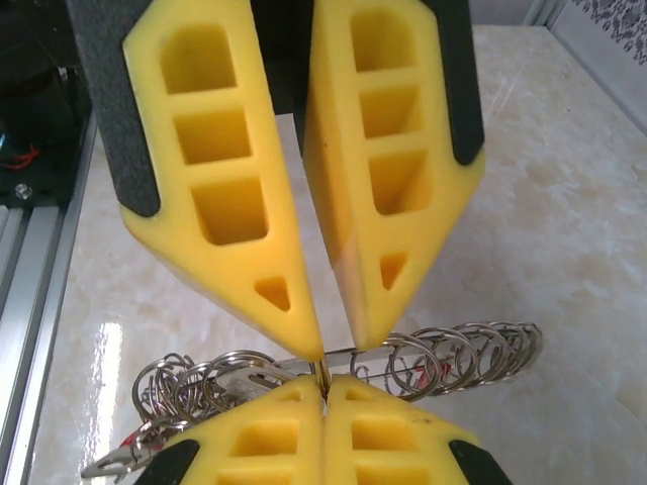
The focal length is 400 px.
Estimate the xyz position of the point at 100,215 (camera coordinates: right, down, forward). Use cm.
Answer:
(-20.9, -2.9, 36.9)

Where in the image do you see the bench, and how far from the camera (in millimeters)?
(566, 202), 452 millimeters

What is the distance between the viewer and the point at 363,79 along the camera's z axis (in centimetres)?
6.5

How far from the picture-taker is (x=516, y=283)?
38.0 cm

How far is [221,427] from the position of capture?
0.223ft

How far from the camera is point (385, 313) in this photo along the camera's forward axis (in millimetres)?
68

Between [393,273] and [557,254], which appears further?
[557,254]

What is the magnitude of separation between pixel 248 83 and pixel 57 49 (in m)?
0.060

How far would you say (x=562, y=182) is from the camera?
47.0 cm

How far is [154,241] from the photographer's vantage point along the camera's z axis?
0.061 metres

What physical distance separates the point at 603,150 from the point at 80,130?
24.82 inches

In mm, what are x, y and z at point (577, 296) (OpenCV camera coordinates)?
(245, 48, 379)

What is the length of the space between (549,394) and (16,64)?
20.00 inches

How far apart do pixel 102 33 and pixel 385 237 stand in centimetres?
5.3

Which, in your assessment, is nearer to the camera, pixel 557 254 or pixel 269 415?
pixel 269 415

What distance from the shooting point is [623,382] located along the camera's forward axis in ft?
1.099

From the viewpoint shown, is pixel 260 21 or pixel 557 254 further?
pixel 557 254

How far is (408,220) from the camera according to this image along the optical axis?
0.219 ft
